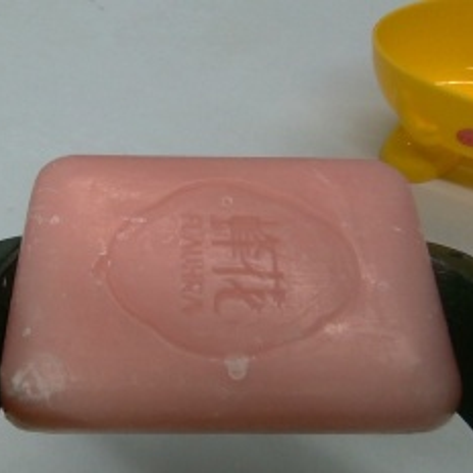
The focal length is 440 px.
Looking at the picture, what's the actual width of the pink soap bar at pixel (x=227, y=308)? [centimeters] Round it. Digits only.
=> 5
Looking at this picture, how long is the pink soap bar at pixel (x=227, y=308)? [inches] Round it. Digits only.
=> 3
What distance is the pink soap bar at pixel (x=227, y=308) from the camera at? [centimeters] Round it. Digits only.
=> 7
